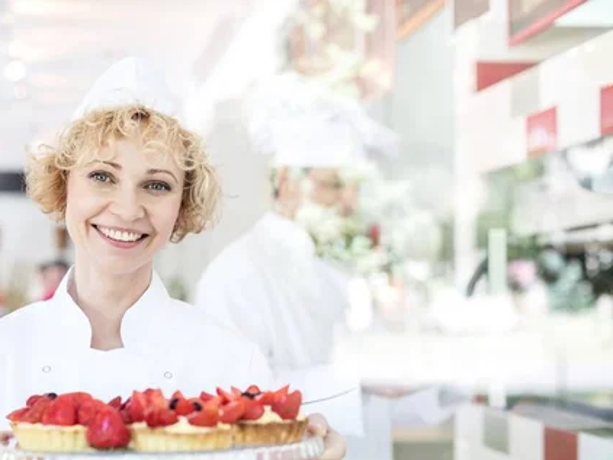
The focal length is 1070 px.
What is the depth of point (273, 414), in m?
1.303
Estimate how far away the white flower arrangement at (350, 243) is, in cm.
271.5
